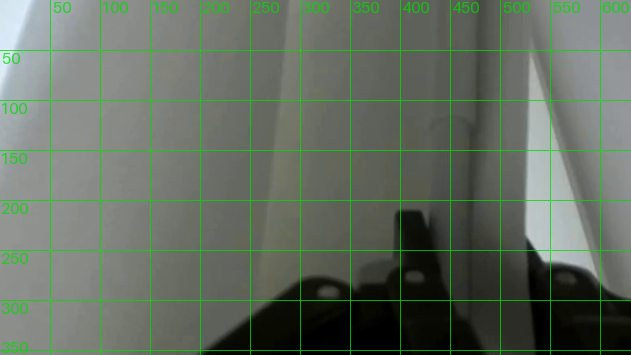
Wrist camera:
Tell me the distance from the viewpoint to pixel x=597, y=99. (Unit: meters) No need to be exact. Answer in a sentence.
The distance between the lens and pixel x=597, y=99 is 0.31 m.

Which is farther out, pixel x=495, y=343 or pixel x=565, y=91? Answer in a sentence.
Of pixel x=495, y=343 and pixel x=565, y=91, the more remote from the camera is pixel x=565, y=91.

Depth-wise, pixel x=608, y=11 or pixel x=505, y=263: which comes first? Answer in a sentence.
Between pixel x=608, y=11 and pixel x=505, y=263, the one more in the foreground is pixel x=505, y=263.

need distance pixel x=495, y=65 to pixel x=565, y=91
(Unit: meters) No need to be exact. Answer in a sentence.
A string stretched from pixel x=495, y=65 to pixel x=565, y=91 would measure 0.19 m.

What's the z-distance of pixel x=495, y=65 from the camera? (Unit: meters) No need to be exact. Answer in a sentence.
Seen from the camera, pixel x=495, y=65 lies at a depth of 0.16 m.

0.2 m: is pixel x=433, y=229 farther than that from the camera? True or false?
False

